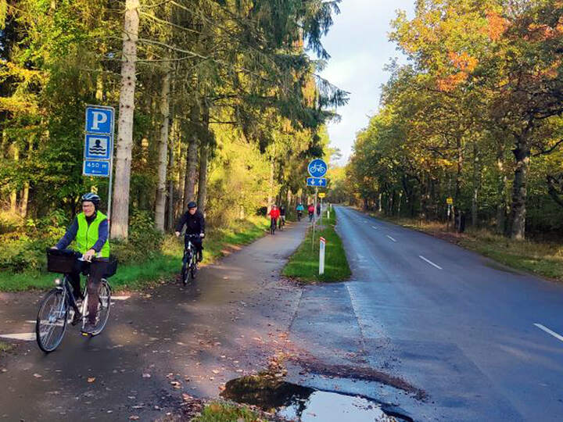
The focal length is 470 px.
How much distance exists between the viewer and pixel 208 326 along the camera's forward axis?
7359 mm

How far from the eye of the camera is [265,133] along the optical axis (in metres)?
16.6

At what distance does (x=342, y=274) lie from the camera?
43.9 ft

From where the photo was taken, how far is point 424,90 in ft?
95.5

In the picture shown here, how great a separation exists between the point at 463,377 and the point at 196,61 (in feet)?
36.2

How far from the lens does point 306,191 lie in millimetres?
53562

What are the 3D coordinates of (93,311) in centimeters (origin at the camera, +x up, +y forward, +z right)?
(-132, 616, -247)

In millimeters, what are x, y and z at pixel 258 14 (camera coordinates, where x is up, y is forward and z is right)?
(5322, 12688, -624)

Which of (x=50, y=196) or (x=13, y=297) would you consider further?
(x=50, y=196)

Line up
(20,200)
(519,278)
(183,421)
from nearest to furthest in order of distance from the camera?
(183,421) → (519,278) → (20,200)

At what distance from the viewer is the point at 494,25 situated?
26422mm

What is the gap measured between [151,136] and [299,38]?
19.8 feet

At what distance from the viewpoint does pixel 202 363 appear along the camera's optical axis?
557cm

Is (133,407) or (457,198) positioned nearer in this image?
(133,407)

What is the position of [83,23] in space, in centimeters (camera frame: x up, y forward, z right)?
(546, 1362, -576)

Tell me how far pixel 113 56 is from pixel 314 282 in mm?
8496

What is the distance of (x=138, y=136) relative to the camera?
15641mm

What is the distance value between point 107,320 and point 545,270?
14.9 meters

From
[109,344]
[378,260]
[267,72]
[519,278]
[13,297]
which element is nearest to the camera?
[109,344]

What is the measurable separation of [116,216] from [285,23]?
695 centimetres

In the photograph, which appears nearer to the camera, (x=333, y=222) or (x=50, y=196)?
(x=50, y=196)

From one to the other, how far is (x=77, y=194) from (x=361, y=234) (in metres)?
21.7

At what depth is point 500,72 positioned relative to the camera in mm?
22141
